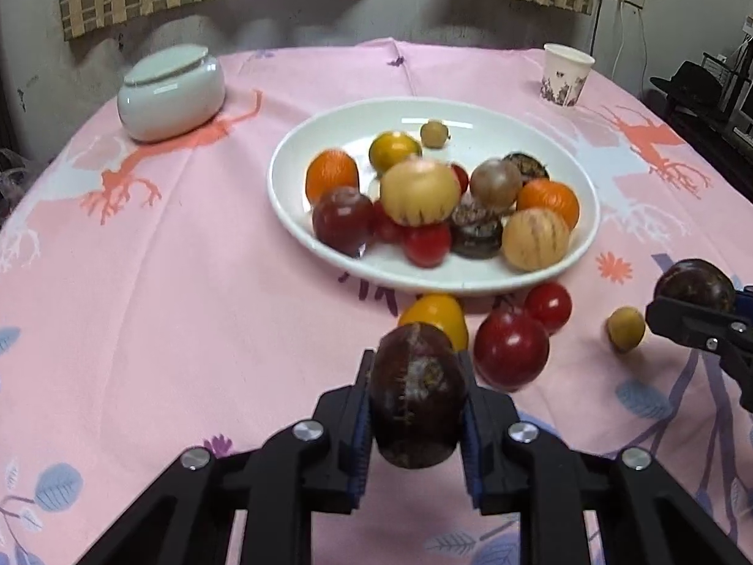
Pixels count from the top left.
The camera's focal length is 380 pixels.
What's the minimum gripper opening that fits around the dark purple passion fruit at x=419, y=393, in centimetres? Best guess: 2.6 centimetres.
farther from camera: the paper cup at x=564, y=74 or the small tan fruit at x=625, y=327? It would be the paper cup.
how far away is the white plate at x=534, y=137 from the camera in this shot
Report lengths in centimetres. Depth: 33.8 centimetres.
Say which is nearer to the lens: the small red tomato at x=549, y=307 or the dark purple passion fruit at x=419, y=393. The dark purple passion fruit is the nearer one.
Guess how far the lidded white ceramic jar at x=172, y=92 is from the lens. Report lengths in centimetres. The depth is 30.7 centimetres.
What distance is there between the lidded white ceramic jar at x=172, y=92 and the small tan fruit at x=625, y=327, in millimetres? Close to 454 millimetres.
